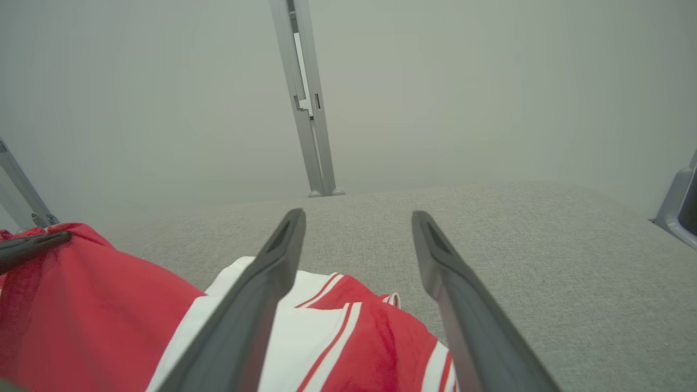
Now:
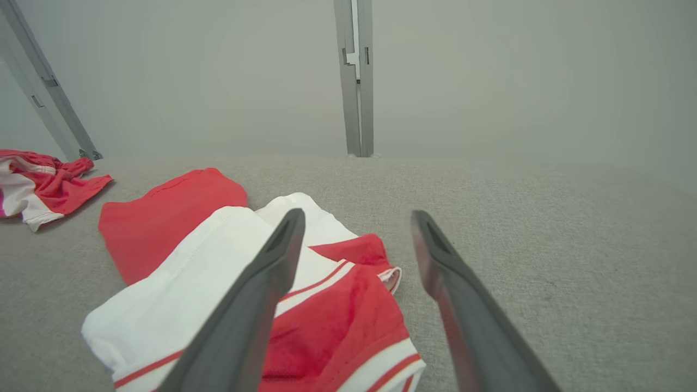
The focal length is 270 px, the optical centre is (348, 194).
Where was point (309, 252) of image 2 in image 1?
hidden
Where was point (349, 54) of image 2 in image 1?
[301, 101]
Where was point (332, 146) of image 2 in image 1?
[296, 186]
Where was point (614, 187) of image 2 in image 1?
[542, 202]
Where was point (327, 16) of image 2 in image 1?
[277, 68]
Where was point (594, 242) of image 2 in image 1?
[524, 258]
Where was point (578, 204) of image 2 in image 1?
[510, 224]
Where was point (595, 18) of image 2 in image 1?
[512, 53]
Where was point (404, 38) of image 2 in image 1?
[349, 83]
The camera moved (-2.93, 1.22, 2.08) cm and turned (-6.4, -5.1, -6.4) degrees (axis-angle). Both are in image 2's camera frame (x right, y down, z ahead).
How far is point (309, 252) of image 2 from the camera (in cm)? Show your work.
Same point in image 1: hidden, so can't triangulate
Estimated depth ≈ 20.8 cm
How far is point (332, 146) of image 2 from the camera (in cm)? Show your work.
Same point in image 1: (296, 186)
Lens distortion: small
Without the rotation = (296, 186) rotated by (6.4, 5.1, 6.4) degrees = (323, 152)
Shift in x = 323 - 332 = -9 px, too small to triangulate
Estimated depth ≈ 74.7 cm
